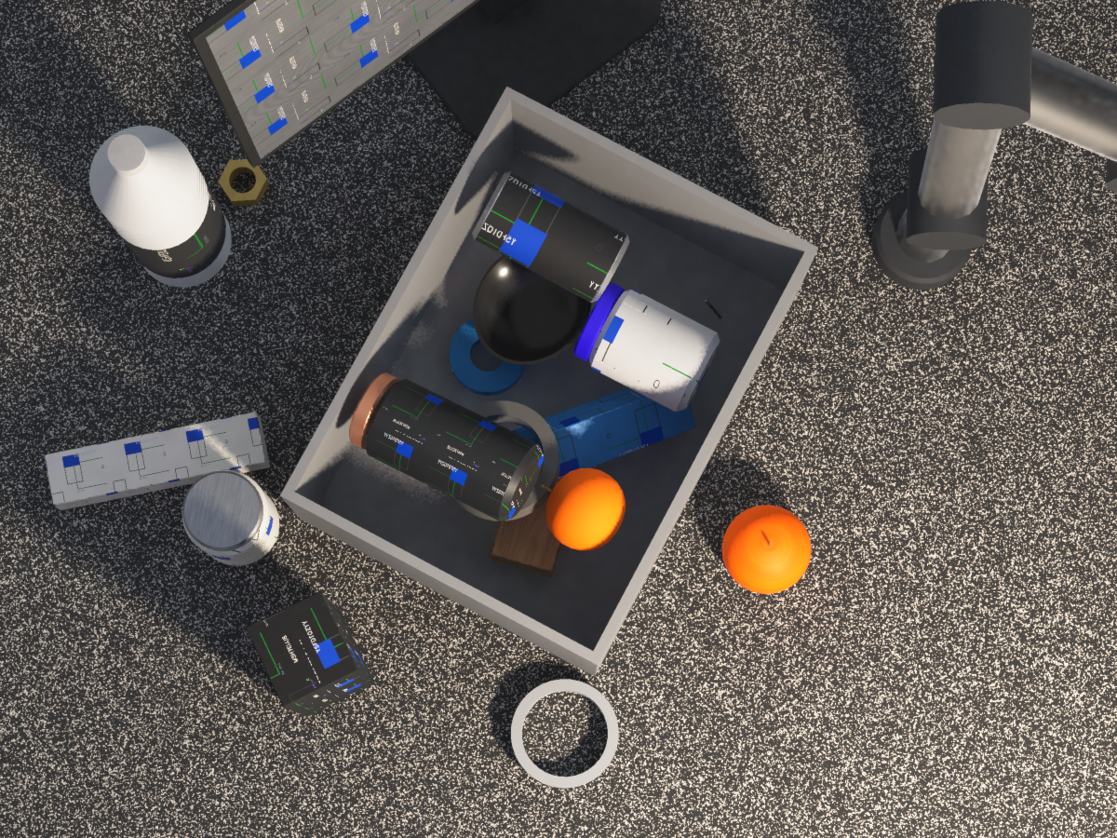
The nut at 247,196 lies at roughly two hundred thirty-one centimetres from the camera.
Looking through the camera, the spot at pixel 749,375 is about two hundred thirteen centimetres away.
The spot at pixel 161,13 appears at a camera distance of two hundred thirty-six centimetres.
The real-world distance between the spot at pixel 447,402 and the jar at 647,346 is approximately eighteen centimetres.
Seen from the camera, the can at 551,236 lies at a depth of two hundred fourteen centimetres.
